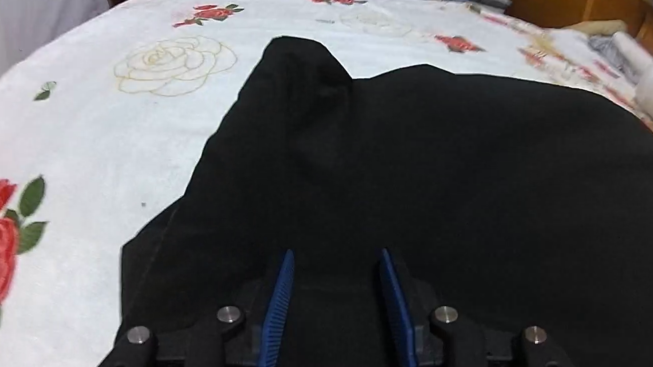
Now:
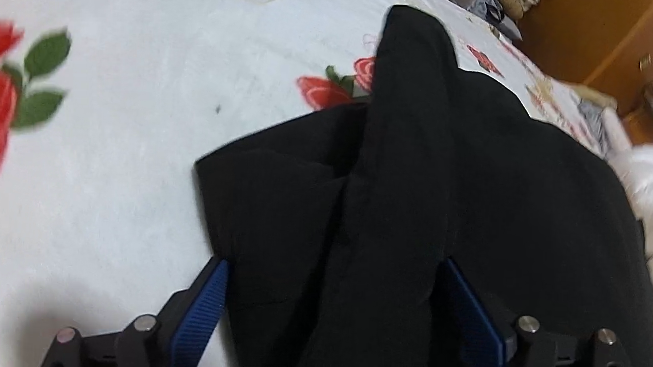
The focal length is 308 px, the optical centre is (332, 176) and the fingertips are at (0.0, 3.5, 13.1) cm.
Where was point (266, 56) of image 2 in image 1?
[189, 143]
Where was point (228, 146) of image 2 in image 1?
[140, 232]
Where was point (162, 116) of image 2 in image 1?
[105, 221]
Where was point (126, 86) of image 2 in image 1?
[82, 205]
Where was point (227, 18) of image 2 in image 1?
[158, 120]
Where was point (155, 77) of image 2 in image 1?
[101, 192]
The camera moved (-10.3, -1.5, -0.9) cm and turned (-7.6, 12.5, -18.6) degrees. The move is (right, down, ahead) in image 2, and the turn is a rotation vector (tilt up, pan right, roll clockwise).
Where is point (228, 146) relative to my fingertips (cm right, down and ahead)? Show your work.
In image 1: (140, 232)
Lens distortion: too large to triangulate
Depth by eye ≈ 14.2 cm
Right of the camera ≈ -5.0 cm
Down from the camera ≈ -1.5 cm
From the fingertips = (right, down, depth) - fingertips = (-5.0, -1.5, 14.2) - (0.0, 3.5, 13.1) = (-5.0, -5.0, 1.1) cm
Between the fingers? no
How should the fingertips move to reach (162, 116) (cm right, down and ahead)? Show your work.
In image 1: (105, 221)
Lens distortion: too large to triangulate
Depth by eye ≈ 14.2 cm
Right of the camera ≈ -8.9 cm
Down from the camera ≈ -3.2 cm
From the fingertips = (right, down, depth) - fingertips = (-8.9, -3.2, 14.2) - (0.0, 3.5, 13.1) = (-8.9, -6.7, 1.1) cm
Between the fingers? no
